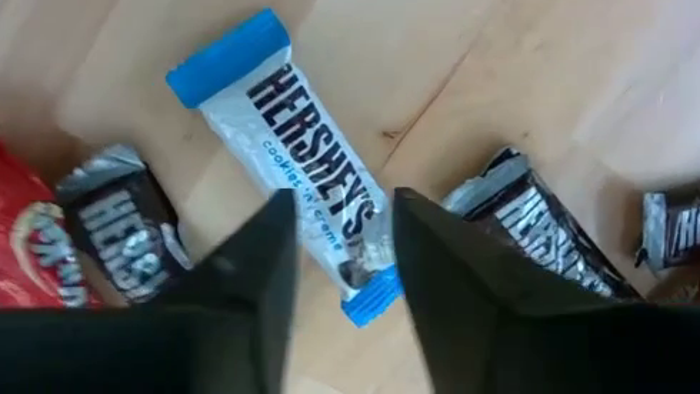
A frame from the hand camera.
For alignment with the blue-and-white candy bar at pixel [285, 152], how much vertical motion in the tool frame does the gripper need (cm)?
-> up by 1 centimeter
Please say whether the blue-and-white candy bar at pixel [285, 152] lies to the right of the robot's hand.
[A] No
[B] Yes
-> A
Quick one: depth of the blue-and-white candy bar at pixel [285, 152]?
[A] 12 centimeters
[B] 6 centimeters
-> A
